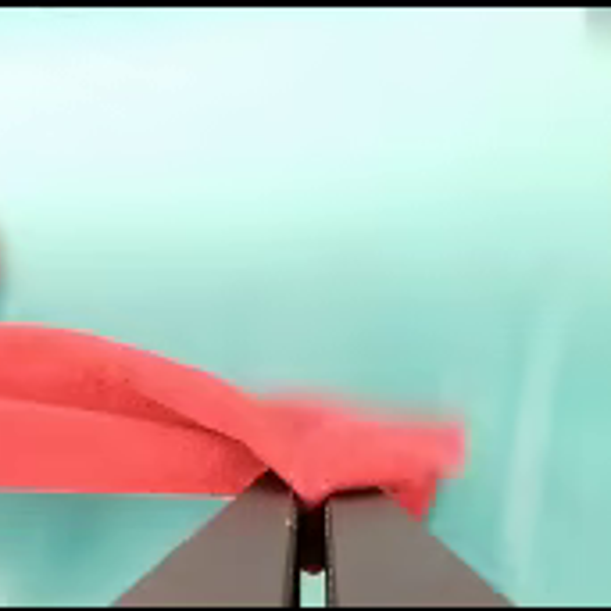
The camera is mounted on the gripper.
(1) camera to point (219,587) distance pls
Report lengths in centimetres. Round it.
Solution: Estimated at 11 centimetres.
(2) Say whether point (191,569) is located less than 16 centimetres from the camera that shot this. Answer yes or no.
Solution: Yes
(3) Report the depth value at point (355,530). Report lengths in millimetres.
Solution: About 131 millimetres from the camera.
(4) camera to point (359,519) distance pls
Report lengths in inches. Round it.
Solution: The camera is 5 inches from point (359,519).
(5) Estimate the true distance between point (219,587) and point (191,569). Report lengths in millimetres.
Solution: Approximately 7 millimetres.
